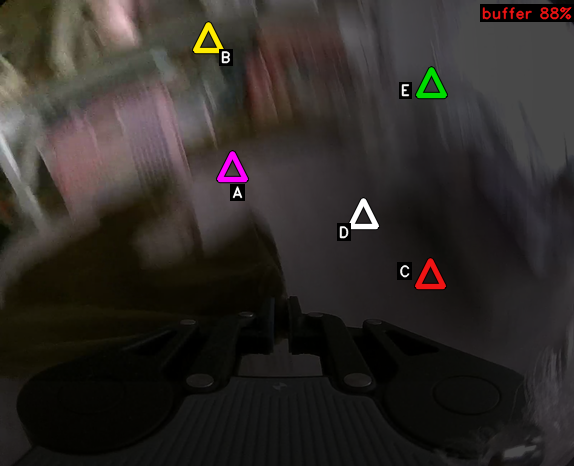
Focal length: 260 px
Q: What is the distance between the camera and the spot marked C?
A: 0.304 m
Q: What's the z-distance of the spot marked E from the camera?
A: 0.759 m
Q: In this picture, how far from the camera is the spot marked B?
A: 0.453 m
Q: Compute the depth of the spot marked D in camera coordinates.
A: 0.403 m
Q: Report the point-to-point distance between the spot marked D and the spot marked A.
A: 0.301 m
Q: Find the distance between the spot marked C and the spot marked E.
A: 0.869 m
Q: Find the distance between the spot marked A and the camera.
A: 0.556 m
